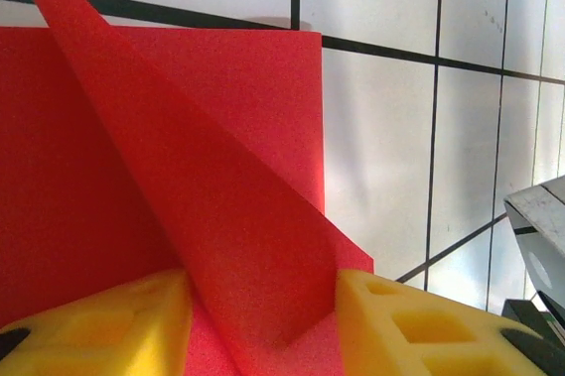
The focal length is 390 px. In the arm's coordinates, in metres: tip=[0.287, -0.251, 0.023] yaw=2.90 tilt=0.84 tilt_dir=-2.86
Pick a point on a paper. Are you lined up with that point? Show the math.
Paper: pixel (238, 232)
Spot straight below the gripper: (261, 288)
Offset right in the picture ≈ -0.010 m
Offset up in the picture ≈ 0.017 m
Picture right, in the arm's axes = (cos(yaw), sin(yaw)) = (cos(2.90), sin(2.90)) = (-0.971, 0.239)
Picture up, in the arm's axes = (-sin(yaw), cos(yaw)) = (-0.239, -0.971)
Move = offset right × picture right + offset up × picture up = -0.010 × (-0.971, 0.239) + 0.017 × (-0.239, -0.971) = (0.006, -0.019) m
New position = tip + move = (0.287, -0.251) + (0.006, -0.019) = (0.293, -0.270) m
Length of the move = √(0.006² + (-0.019)²) = 0.01992 m
Lined up (within 0.02 m)? 0.01992 < 0.02, so yes
